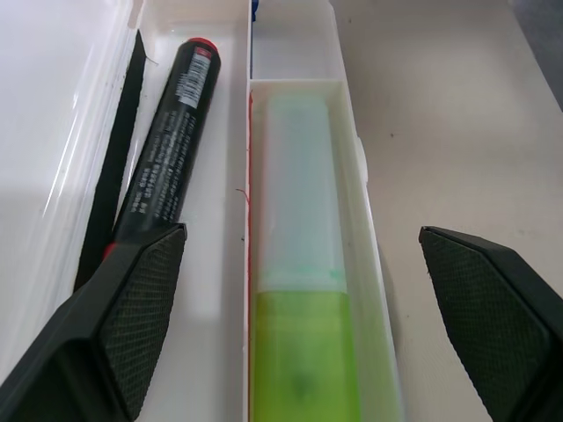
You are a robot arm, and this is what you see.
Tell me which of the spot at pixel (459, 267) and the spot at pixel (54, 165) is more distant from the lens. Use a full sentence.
Looking at the spot at pixel (459, 267) and the spot at pixel (54, 165), the one further back is the spot at pixel (54, 165).
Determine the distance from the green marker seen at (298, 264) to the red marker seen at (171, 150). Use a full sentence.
A straight line from the green marker seen at (298, 264) to the red marker seen at (171, 150) would be 6.1 centimetres long.
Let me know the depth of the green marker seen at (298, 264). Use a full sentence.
In this image, the depth of the green marker seen at (298, 264) is roughly 10.7 centimetres.
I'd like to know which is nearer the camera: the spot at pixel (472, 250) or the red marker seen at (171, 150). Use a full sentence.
Comparing how far the spot at pixel (472, 250) and the red marker seen at (171, 150) are from the camera, the nearer is the spot at pixel (472, 250).
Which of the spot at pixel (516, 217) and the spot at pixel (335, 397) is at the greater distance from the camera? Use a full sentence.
For the spot at pixel (516, 217) versus the spot at pixel (335, 397), the deeper object is the spot at pixel (516, 217).
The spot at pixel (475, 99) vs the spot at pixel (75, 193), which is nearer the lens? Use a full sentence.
Between the spot at pixel (75, 193) and the spot at pixel (475, 99), the nearer to the camera turns out to be the spot at pixel (75, 193).
